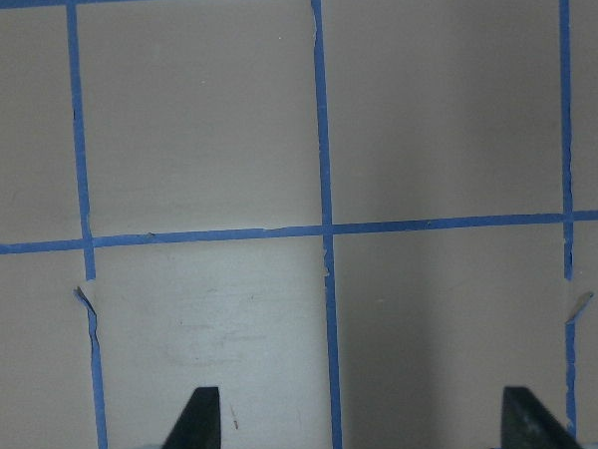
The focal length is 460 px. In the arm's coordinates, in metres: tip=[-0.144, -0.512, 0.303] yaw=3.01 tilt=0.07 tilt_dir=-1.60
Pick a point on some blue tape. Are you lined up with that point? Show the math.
Blue tape: at (96, 357)
Going straight down, the gripper lands at: (336, 277)
Offset right in the picture ≈ -0.245 m
Offset up in the picture ≈ -0.079 m
Picture right, in the arm's axes = (cos(yaw), sin(yaw)) = (cos(3.01), sin(3.01)) = (-0.991, 0.131)
Picture up, in the arm's axes = (-sin(yaw), cos(yaw)) = (-0.131, -0.991)
Move = offset right * picture right + offset up * picture up = -0.245 * (-0.991, 0.131) + (-0.079) * (-0.131, -0.991) = (0.253, 0.046) m
New position = tip + move = (-0.144, -0.512) + (0.253, 0.046) = (0.109, -0.466) m
Distance to move = sqrt(0.253^2 + 0.046^2) = 0.257 m
Lined up (within 0.02 m)? 0.257 >= 0.02, so no
